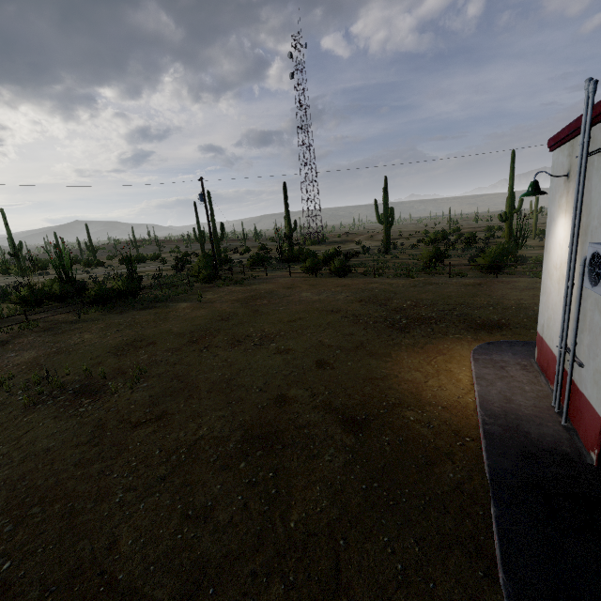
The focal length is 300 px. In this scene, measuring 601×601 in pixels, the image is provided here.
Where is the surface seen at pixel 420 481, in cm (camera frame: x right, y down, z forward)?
(177, 268, 445)

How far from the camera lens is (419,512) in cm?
396

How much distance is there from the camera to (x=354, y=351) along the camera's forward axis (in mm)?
9055

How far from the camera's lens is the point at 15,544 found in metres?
4.05

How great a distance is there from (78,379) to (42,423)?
226cm

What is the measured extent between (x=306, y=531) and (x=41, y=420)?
6.88 metres

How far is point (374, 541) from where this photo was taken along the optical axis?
11.9 ft

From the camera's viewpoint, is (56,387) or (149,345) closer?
(56,387)

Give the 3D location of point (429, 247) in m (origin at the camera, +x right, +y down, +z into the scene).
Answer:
(19.54, -8.03, 45.47)

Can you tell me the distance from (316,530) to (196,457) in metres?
2.56

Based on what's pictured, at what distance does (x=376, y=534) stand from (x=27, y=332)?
18.2 metres

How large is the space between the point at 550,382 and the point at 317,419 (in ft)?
16.2

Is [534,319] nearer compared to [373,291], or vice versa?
[534,319]

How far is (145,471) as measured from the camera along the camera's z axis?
5.09 metres

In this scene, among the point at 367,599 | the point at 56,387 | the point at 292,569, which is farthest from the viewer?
the point at 56,387

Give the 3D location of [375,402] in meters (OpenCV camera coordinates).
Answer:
(1.59, 2.18, 6.42)

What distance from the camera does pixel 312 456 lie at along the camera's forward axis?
16.7 feet

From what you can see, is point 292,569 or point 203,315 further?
point 203,315

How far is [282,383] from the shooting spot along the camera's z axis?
7648mm

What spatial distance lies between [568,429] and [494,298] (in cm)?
914

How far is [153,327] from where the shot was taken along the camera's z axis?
1380 centimetres

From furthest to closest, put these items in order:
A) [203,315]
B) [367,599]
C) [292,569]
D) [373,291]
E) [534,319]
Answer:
[373,291] > [203,315] > [534,319] > [292,569] > [367,599]

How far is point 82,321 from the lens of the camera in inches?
638
